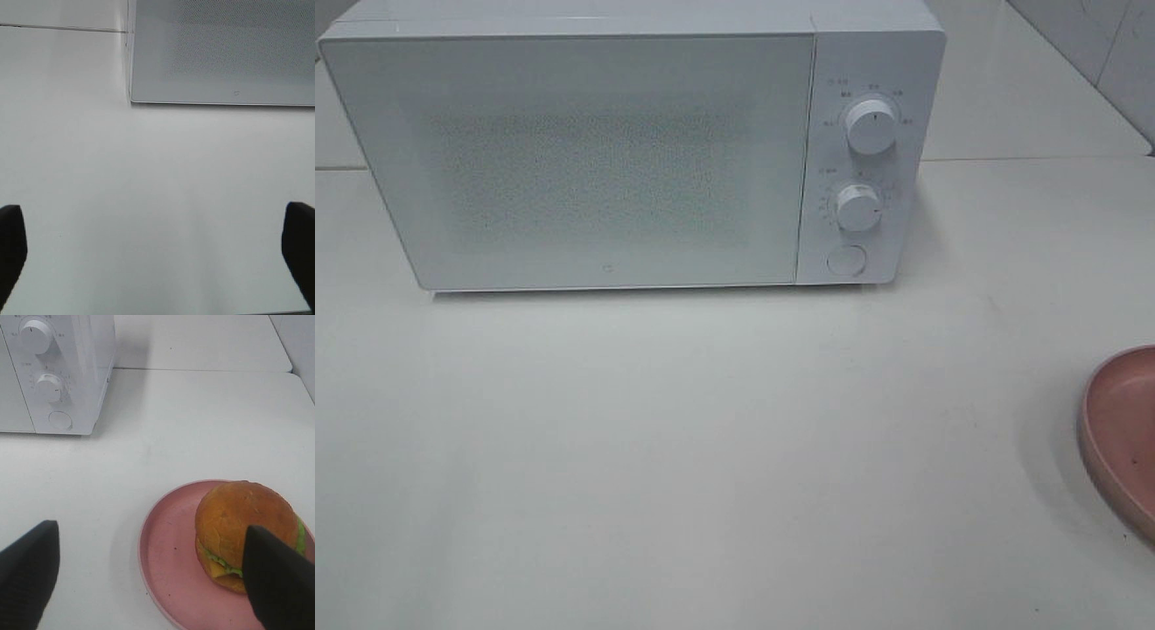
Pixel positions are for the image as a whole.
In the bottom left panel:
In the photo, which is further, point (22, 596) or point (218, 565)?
point (218, 565)

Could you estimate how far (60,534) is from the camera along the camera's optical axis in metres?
0.43

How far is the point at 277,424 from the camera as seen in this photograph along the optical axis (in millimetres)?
572

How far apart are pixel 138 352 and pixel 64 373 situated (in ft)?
1.07

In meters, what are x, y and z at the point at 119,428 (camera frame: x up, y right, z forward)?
(0.077, -0.065, 0.565)

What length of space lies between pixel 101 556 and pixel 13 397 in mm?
266

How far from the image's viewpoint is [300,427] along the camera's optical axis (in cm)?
56.9

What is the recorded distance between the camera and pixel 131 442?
0.54 metres

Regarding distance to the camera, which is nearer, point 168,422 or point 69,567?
point 69,567

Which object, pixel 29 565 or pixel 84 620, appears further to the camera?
pixel 84 620

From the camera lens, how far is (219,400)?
0.62m

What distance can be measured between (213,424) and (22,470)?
1.059 feet

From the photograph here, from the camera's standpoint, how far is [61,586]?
38.5cm

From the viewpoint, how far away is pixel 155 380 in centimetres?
66.0

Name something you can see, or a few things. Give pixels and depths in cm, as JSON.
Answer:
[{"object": "pink plate", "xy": [168, 571], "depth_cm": 38.1}]

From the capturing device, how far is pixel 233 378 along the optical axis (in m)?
0.67

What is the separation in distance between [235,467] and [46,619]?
32.3 cm

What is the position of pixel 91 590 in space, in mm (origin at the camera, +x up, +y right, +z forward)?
(-135, -75, 381)
